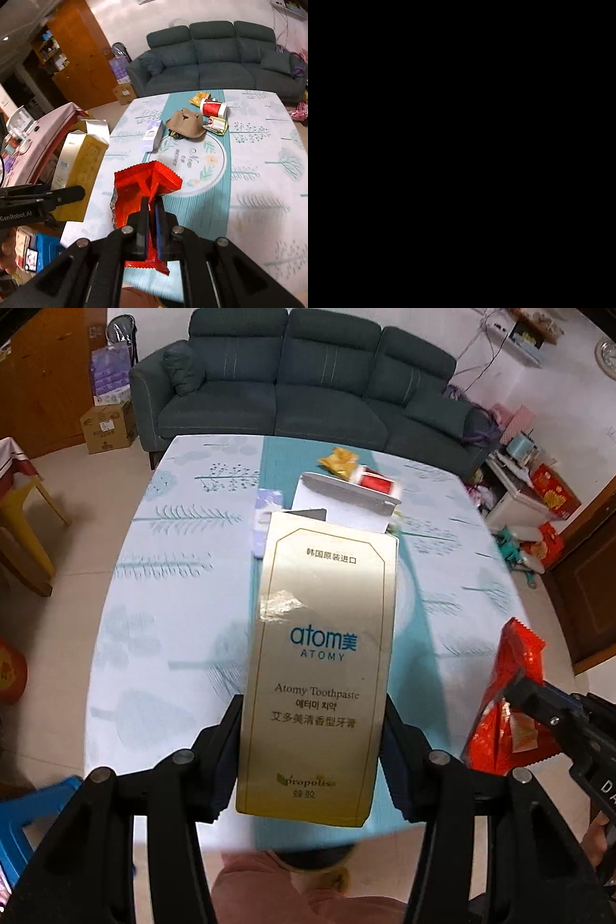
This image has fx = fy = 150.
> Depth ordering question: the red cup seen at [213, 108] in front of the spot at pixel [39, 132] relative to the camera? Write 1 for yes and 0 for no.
1
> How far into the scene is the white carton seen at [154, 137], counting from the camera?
~38.3 cm
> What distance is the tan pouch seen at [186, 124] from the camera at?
~34.3 cm
